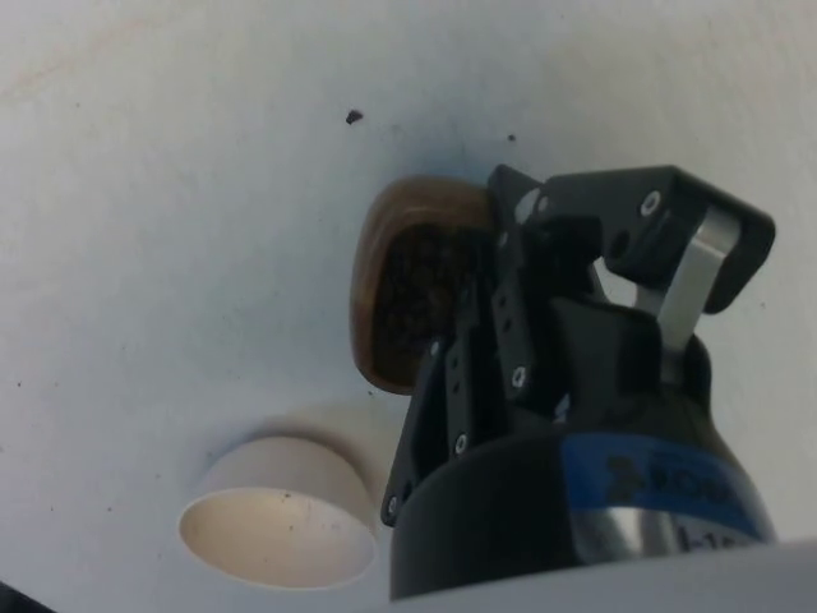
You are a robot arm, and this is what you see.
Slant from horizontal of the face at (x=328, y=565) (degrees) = 85
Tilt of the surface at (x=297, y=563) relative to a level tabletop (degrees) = 85
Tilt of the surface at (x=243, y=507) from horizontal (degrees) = 58
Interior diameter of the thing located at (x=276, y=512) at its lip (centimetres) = 11.4
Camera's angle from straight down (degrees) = 45
